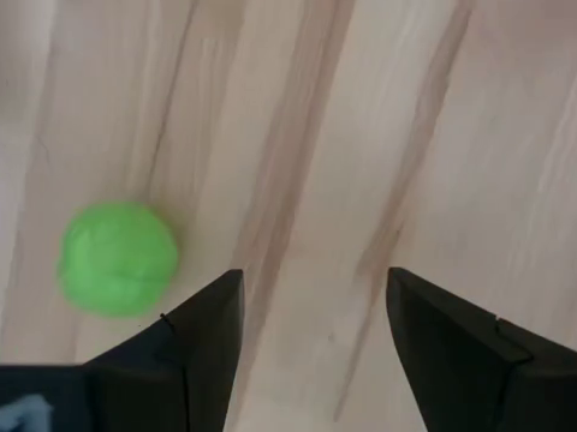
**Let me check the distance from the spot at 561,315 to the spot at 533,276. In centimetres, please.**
2.1 cm

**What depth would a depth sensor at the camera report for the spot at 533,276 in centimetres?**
17.0 cm

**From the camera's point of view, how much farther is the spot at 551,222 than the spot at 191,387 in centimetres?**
10.4 cm

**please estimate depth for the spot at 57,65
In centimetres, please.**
18.7 cm

